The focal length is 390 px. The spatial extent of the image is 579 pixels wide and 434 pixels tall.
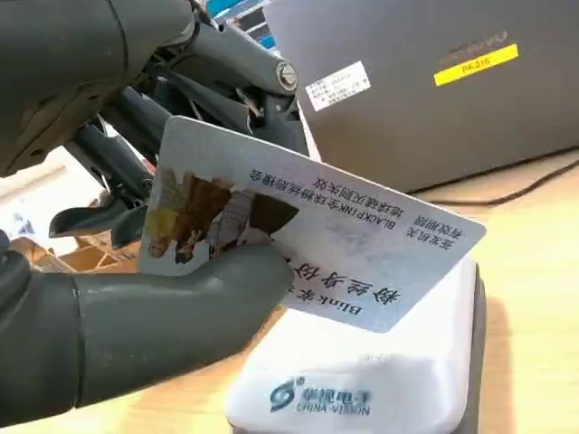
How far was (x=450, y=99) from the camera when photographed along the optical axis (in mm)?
406

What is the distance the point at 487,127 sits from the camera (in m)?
0.410

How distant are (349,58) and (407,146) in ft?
0.370

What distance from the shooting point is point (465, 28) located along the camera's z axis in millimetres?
379

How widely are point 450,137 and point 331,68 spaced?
0.482 feet

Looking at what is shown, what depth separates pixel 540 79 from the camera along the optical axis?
0.383 meters

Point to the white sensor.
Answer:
(359, 380)

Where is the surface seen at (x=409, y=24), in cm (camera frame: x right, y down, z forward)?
(11.7, -18.8, 38.7)

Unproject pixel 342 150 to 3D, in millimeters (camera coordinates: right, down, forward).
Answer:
(60, -76, 452)

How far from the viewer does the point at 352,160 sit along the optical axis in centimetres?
45.5

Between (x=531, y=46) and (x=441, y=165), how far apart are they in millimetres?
134

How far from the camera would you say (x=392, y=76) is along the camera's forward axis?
1.340 ft

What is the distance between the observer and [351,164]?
17.97 inches

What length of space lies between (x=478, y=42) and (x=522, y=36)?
0.123 feet

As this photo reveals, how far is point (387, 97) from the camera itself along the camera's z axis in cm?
41.8
